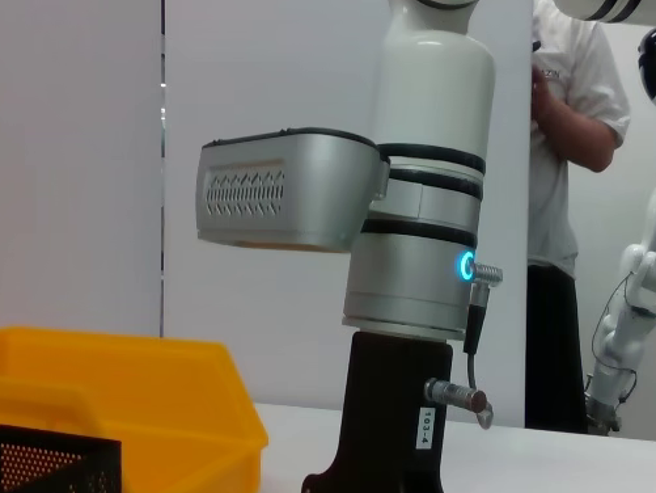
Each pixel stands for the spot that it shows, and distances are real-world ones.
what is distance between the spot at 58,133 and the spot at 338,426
Straight line: 14.9 inches.
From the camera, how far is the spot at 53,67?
Around 28.6 inches.
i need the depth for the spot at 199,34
Close to 34.0 inches.
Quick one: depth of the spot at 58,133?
It's roughly 28.9 inches from the lens.
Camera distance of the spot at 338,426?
It's about 30.3 inches away.
